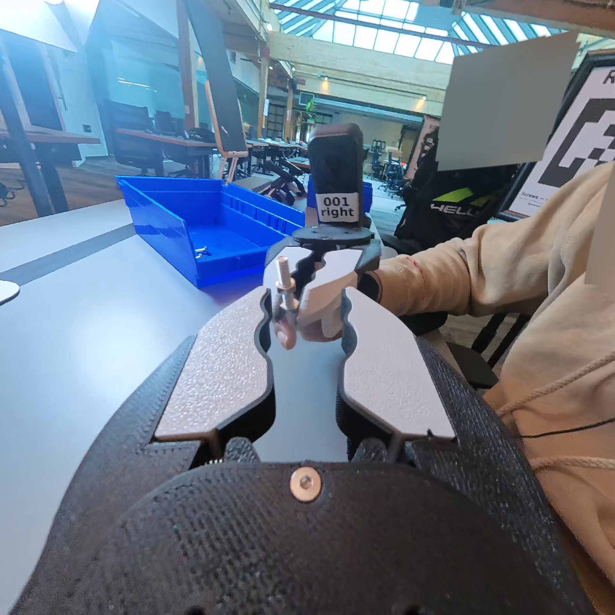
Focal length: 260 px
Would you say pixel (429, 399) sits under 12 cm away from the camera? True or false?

True

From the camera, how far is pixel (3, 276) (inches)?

Approx. 13.2 in

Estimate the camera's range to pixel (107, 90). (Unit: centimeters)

Approx. 435.4 cm

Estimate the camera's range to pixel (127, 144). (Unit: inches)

Approx. 116.8 in

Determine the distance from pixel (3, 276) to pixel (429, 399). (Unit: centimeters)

Approx. 50.9 cm

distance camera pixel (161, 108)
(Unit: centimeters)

Approx. 493.4 cm

